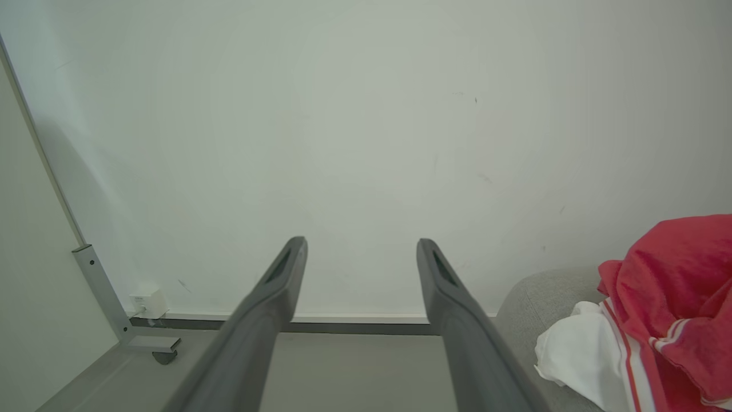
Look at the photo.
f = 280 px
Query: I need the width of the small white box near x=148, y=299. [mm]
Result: 94
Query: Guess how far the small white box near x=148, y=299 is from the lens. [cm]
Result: 85.8
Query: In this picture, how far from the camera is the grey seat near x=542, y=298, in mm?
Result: 375
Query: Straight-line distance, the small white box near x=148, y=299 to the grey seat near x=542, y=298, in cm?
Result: 104.9
